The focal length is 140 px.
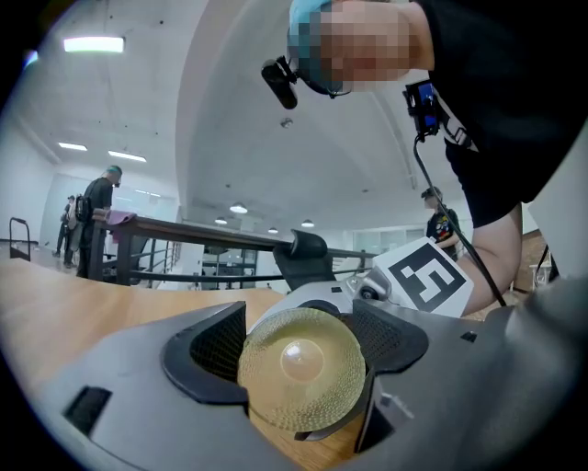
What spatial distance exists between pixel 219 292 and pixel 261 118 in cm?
299.5

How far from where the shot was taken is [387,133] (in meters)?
2.13

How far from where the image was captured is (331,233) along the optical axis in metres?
6.62

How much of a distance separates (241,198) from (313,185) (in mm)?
2771

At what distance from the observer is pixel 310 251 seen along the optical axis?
802 mm

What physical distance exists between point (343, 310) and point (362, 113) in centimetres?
303.8

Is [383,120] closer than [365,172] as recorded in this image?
Yes

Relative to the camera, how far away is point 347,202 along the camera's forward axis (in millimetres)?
5156

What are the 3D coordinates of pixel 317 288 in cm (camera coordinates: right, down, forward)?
(2.2, 5.7, 13.8)

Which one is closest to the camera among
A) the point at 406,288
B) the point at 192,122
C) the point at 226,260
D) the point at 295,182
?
the point at 406,288

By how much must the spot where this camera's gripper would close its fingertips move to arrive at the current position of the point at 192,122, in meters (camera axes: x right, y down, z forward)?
(-1.146, -1.271, 0.944)

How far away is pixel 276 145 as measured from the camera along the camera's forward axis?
2.85 meters

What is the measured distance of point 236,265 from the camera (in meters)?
6.16

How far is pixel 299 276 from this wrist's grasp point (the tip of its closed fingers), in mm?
588

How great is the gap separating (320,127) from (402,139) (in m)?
1.73

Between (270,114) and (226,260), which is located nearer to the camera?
(270,114)

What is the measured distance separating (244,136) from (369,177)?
346.4 centimetres

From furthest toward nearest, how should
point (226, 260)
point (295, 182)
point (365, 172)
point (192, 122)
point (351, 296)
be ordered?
point (226, 260) → point (295, 182) → point (365, 172) → point (192, 122) → point (351, 296)

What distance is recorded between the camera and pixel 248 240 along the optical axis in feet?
2.48

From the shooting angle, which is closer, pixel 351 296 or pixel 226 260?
pixel 351 296

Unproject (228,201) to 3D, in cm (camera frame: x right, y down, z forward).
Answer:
(-268.3, -129.2, 505.9)

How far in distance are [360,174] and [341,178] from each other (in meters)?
0.58

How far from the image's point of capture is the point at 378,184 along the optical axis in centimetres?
387.1

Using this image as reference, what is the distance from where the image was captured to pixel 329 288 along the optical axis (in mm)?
135

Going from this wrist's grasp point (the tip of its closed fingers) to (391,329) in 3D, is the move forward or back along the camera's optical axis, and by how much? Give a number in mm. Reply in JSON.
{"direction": "back", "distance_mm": 64}

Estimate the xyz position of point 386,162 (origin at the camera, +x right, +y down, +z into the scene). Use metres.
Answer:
(2.290, -1.820, 2.933)

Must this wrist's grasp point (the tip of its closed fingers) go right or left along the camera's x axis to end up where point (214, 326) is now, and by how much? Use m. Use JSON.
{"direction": "left", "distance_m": 0.044}
